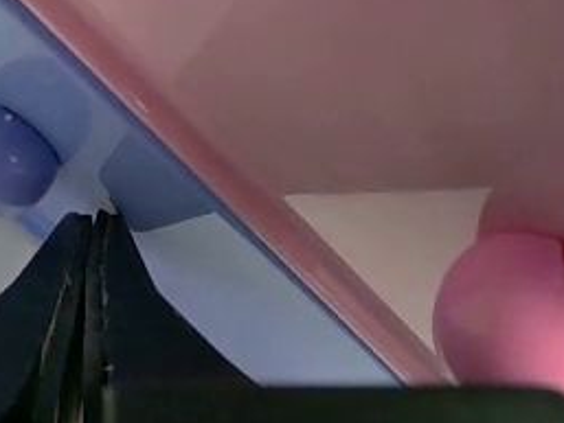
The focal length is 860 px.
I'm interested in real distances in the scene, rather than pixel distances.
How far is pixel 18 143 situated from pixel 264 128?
49mm

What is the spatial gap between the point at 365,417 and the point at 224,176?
0.079 metres

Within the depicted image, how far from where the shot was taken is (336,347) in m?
0.136

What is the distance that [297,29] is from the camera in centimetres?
8.6

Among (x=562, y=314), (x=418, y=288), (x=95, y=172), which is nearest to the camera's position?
(x=562, y=314)

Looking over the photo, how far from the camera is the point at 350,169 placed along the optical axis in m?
0.100

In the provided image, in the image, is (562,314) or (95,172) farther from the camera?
(95,172)

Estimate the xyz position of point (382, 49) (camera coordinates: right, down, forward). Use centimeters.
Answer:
(0.9, -1.5, 8.3)

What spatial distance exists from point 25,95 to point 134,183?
2.1 centimetres

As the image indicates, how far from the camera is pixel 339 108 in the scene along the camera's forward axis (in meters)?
0.092

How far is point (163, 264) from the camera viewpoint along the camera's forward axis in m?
0.145

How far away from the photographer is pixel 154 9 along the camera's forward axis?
9.3 cm

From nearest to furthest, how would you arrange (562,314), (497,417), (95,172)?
(497,417) → (562,314) → (95,172)

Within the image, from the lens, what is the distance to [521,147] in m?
0.085

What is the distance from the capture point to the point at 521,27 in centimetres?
7.4

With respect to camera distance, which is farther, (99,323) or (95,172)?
(95,172)

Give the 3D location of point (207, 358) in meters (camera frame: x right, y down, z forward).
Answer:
(-0.008, 0.014, 0.087)

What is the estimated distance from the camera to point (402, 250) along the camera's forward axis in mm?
107

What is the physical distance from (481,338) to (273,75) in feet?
0.110

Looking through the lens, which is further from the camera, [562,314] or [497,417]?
[562,314]

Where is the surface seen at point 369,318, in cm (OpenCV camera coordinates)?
(1.1, 1.4, 12.2)

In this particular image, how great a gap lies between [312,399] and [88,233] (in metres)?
0.102

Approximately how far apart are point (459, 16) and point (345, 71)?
0.59 inches
